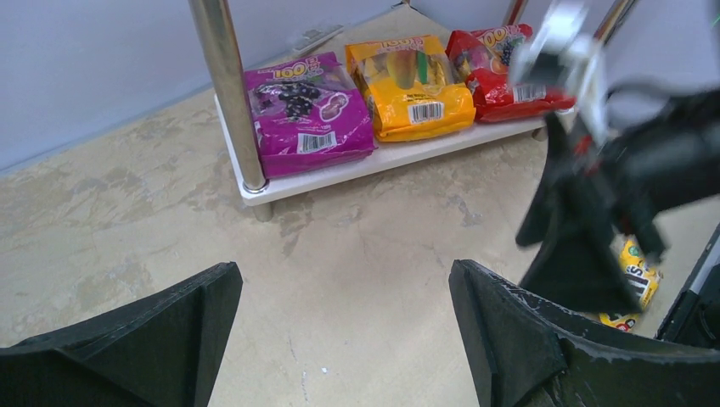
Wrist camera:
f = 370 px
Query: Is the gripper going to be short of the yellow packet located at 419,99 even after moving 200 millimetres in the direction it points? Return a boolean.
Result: True
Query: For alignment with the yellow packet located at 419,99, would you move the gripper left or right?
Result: Right
